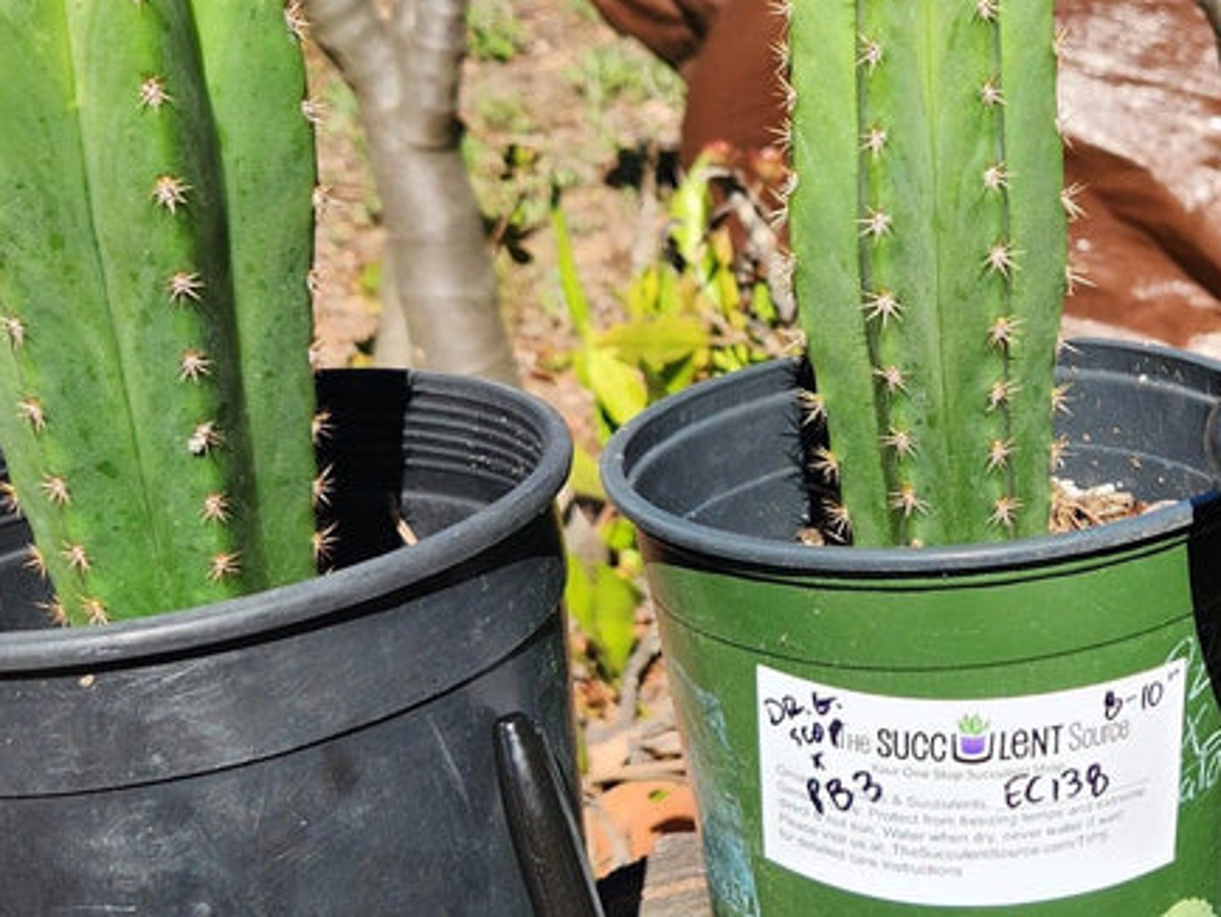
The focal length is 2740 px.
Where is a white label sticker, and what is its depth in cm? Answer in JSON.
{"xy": [972, 789], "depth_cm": 64.9}
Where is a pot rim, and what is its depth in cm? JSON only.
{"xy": [910, 558], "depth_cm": 62.0}
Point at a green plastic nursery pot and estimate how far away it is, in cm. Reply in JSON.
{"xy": [960, 760], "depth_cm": 64.6}
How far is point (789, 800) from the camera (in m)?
0.663
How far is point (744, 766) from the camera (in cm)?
66.8
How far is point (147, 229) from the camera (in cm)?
58.7
